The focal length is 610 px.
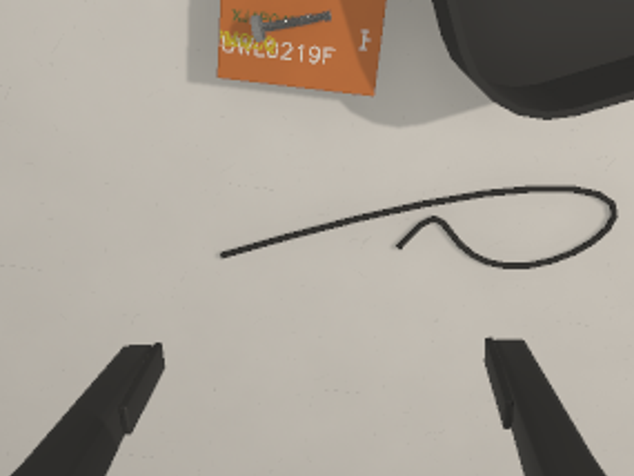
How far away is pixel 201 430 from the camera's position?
0.491m

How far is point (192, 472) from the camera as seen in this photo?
20.03 inches

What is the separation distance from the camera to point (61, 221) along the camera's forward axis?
423mm

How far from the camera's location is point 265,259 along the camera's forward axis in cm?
42.6

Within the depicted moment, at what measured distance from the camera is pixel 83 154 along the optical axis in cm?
40.2

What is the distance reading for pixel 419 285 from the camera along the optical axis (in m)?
0.427

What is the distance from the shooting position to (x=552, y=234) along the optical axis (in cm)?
40.4

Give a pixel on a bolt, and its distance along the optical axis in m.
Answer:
(285, 23), 0.326 m
